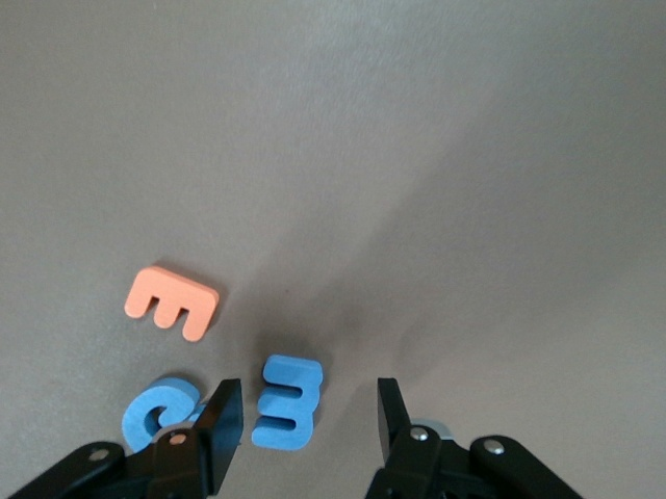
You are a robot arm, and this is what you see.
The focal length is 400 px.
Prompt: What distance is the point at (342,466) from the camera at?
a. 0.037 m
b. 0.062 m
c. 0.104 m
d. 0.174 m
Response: d. 0.174 m

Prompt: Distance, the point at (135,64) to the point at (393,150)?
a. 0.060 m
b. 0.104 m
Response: b. 0.104 m

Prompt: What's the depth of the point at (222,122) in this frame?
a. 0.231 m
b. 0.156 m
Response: b. 0.156 m

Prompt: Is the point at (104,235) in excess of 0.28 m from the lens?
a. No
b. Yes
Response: a. No

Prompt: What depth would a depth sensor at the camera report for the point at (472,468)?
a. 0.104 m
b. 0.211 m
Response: a. 0.104 m

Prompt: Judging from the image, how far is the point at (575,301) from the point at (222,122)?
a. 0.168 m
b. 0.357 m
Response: a. 0.168 m

